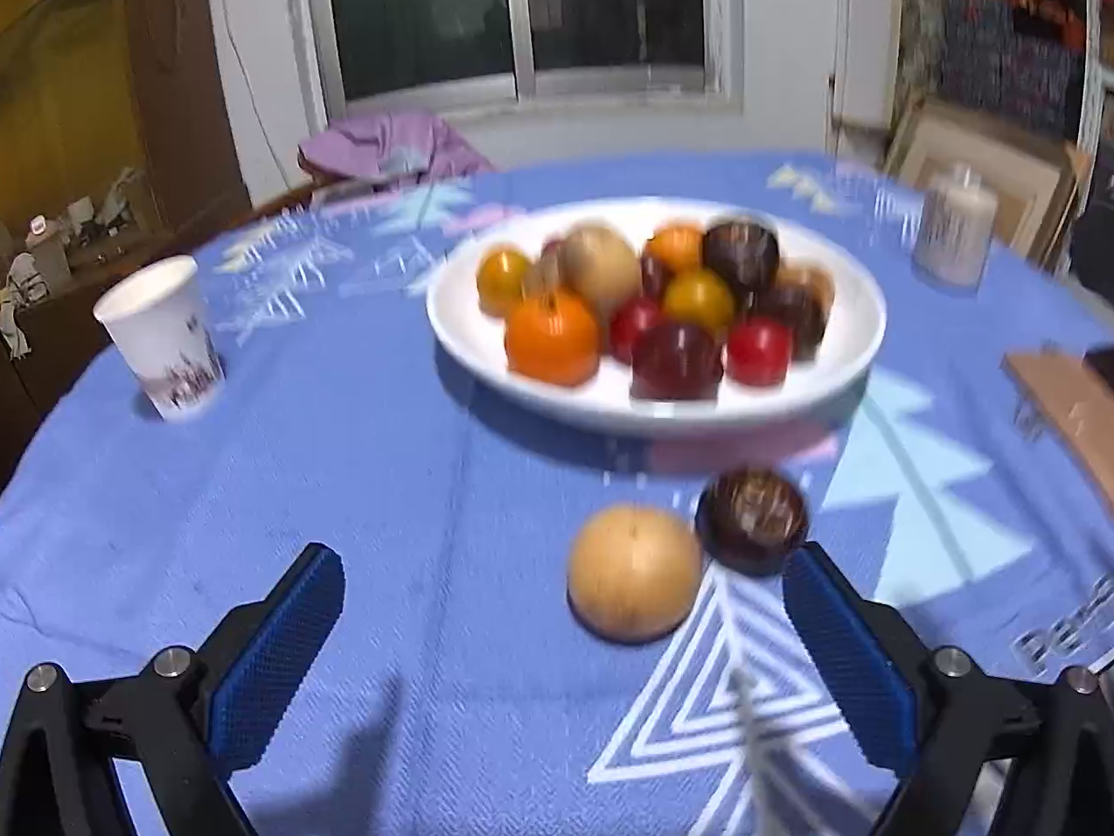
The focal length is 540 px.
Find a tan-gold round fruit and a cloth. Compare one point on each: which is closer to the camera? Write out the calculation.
Tan-gold round fruit: pixel (636, 559), depth ≈ 15.7 cm
Cloth: pixel (397, 144), depth ≈ 100.2 cm
Comparison: 15.7 < 100.2
Closer: tan-gold round fruit
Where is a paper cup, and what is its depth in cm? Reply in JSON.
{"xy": [155, 310], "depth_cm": 23.2}
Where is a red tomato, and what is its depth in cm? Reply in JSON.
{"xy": [762, 346], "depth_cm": 23.9}
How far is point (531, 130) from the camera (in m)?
1.294
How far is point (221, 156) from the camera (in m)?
1.086
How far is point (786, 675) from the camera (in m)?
0.147
